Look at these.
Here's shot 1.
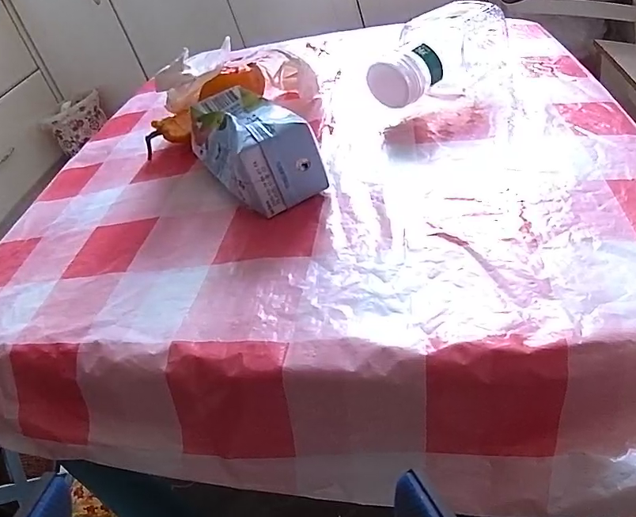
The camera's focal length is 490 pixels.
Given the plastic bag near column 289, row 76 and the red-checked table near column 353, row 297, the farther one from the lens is the plastic bag.
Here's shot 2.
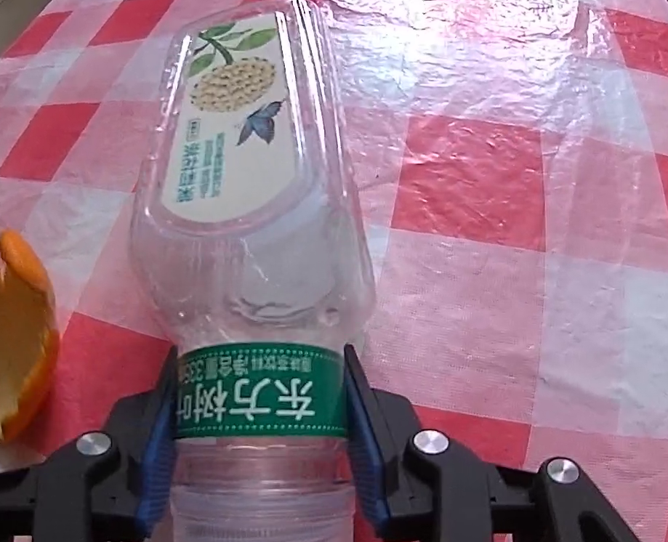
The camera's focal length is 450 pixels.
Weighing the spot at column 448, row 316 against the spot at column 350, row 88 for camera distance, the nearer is the spot at column 448, row 316.
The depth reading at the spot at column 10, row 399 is 11.8 cm.
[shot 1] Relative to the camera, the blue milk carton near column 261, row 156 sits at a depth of 25.7 cm.
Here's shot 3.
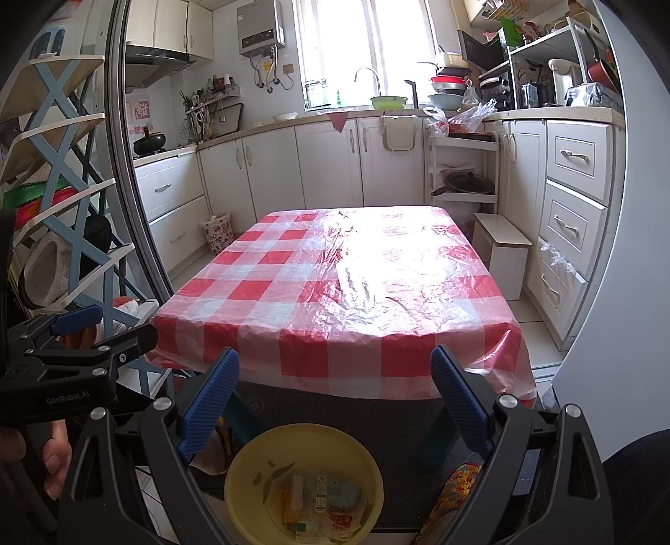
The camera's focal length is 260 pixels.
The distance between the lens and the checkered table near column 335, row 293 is 33.9 cm.
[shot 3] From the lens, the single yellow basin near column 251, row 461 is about 31.7 cm away.
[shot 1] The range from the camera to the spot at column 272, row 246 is 25.4 cm.
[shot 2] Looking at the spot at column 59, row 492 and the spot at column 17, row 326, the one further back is the spot at column 17, row 326.
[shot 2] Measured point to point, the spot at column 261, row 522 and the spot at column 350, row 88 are 16.9 cm apart.
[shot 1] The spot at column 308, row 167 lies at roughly 27.0 cm from the camera.
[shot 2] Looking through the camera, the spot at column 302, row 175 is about 9.4 cm away.
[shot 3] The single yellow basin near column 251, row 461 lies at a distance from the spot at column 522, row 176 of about 127.6 cm.
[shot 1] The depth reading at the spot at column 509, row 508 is 16.6 cm.
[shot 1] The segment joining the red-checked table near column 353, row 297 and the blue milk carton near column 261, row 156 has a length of 9.6 cm.
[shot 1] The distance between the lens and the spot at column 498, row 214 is 23.6 cm.
